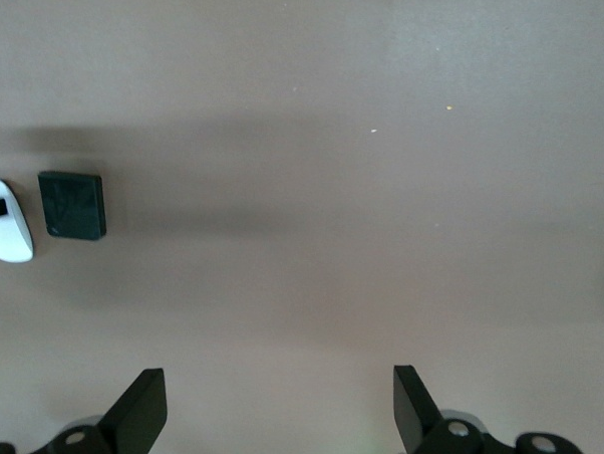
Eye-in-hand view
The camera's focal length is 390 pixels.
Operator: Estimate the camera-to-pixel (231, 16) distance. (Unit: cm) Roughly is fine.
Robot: 41 centimetres
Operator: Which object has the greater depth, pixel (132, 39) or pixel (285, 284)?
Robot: pixel (285, 284)
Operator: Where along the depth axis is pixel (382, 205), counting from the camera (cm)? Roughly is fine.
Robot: 46 centimetres
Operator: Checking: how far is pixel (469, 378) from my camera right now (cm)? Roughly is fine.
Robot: 54 centimetres
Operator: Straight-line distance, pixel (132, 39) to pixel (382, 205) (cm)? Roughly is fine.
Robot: 34 centimetres
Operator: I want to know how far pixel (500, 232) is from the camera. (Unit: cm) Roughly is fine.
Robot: 46 centimetres
